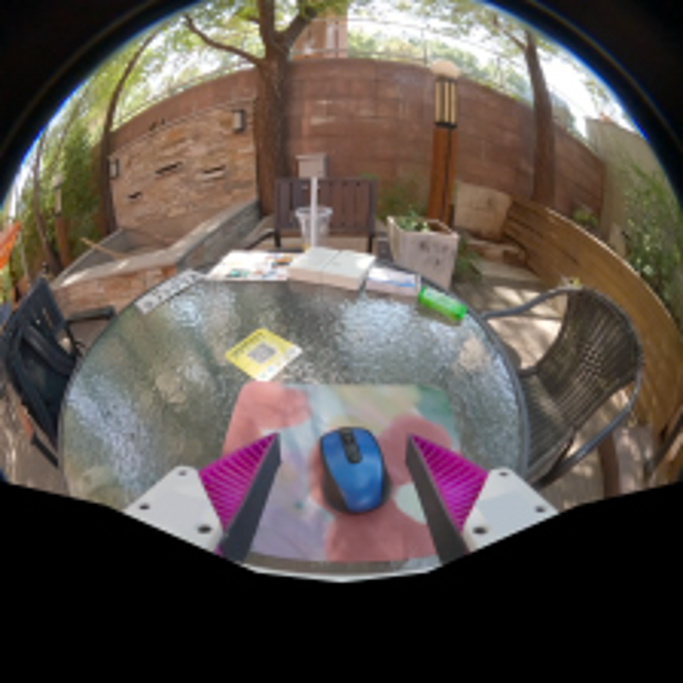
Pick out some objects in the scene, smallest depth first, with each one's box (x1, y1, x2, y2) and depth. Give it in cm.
1. colorful mouse pad: [223, 381, 460, 570], 19.4 cm
2. blue computer mouse: [320, 427, 390, 512], 20.6 cm
3. yellow QR code card: [226, 329, 302, 381], 36.3 cm
4. green plastic object: [418, 287, 467, 320], 44.7 cm
5. white book: [366, 268, 421, 296], 50.5 cm
6. white book: [323, 250, 375, 290], 51.1 cm
7. white book: [287, 247, 338, 284], 52.0 cm
8. white book: [207, 250, 293, 281], 59.3 cm
9. clear plastic cup: [296, 204, 332, 247], 59.4 cm
10. wooden bench: [244, 177, 378, 253], 111.5 cm
11. white planter box: [387, 216, 460, 290], 166.3 cm

